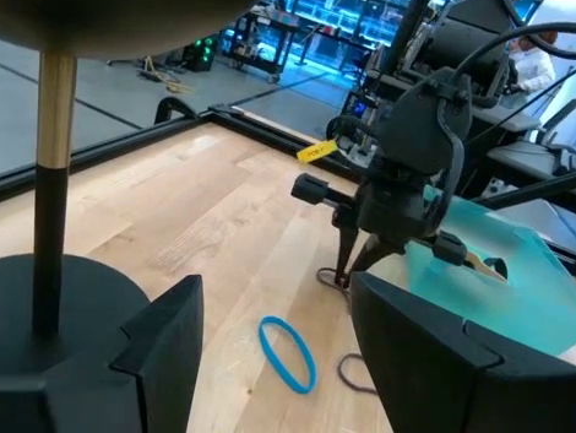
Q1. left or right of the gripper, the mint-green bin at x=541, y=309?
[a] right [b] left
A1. [a] right

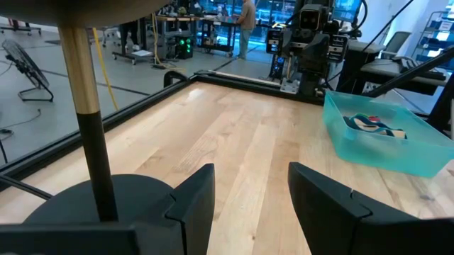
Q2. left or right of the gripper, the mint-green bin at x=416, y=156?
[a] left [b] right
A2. [b] right

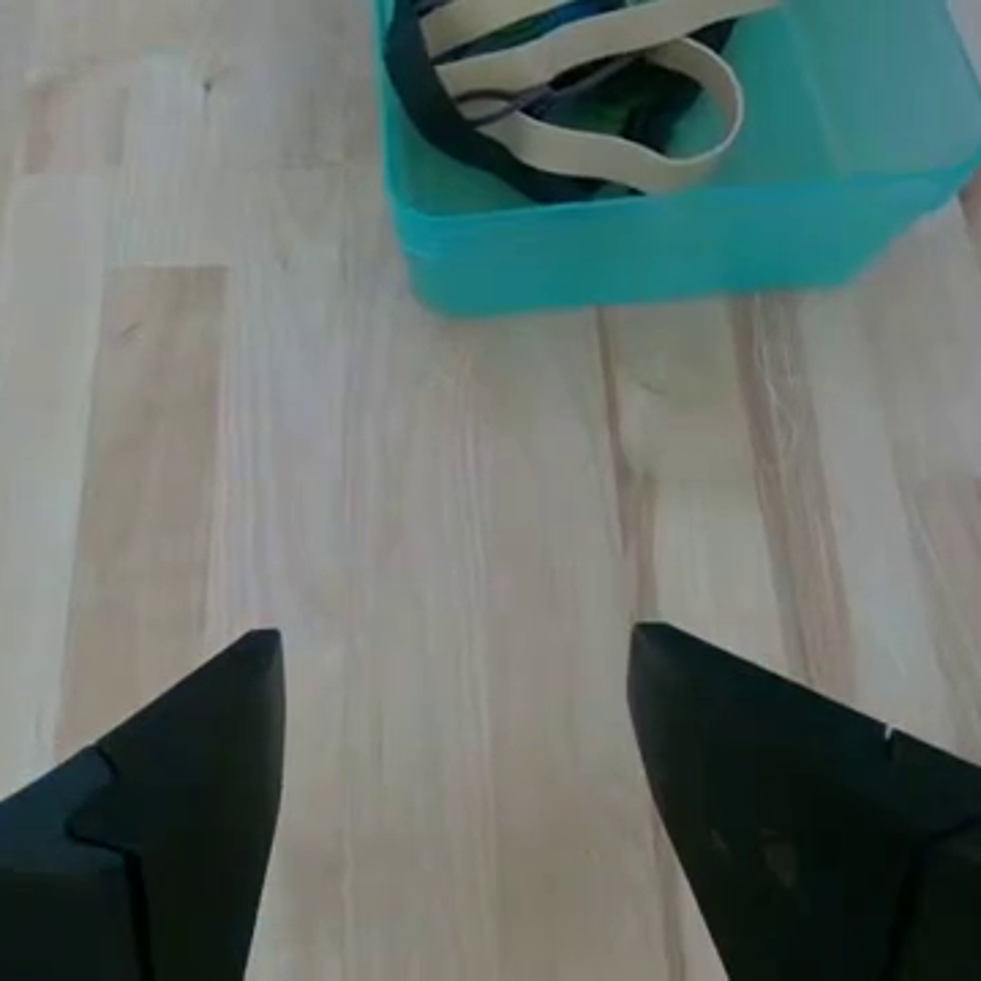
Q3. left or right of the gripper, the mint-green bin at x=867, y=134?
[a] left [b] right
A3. [b] right

